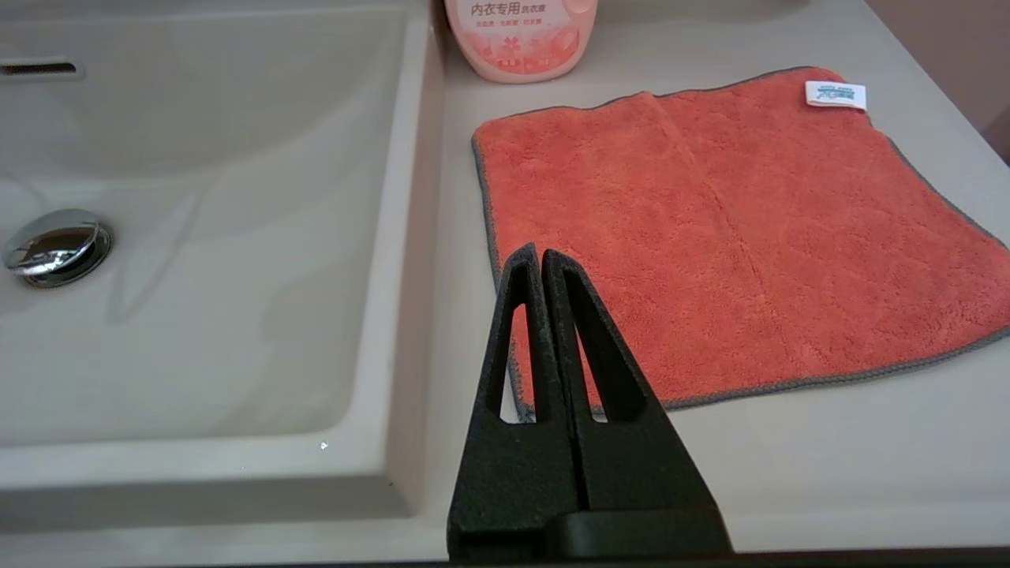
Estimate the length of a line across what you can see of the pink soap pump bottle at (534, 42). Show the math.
Physical size ≈ 9.0 cm
Endpoints: (457, 42), (588, 42)
Apparent size = 588 − 457 = 131 px
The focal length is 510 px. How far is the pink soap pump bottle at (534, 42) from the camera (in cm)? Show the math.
Distance = focal length × physical size ÷ apparent size = 510 × 9.0 ÷ 131 = 35.0 cm
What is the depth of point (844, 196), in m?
0.306
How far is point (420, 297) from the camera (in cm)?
25.3
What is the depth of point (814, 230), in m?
0.293
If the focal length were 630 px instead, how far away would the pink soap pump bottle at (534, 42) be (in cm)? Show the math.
Distance = focal length × physical size ÷ apparent size = 630 × 9.0 ÷ 131 = 43.3 cm
